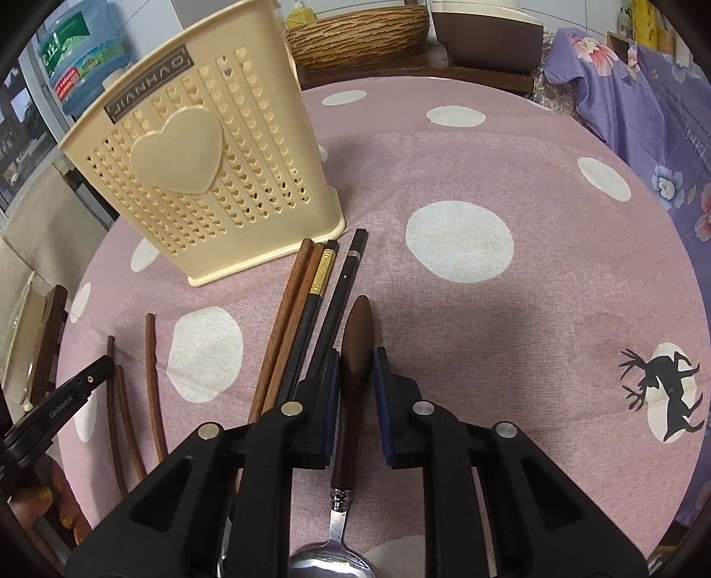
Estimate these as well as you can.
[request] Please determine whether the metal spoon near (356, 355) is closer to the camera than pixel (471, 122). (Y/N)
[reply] Y
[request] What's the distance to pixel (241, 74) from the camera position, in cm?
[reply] 8.3cm
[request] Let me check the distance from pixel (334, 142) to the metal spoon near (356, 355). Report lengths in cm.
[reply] 22.9cm
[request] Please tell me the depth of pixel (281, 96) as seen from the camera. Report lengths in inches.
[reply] 3.9in
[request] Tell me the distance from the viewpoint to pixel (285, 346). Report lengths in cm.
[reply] 14.1cm
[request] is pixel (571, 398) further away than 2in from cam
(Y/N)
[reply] Y
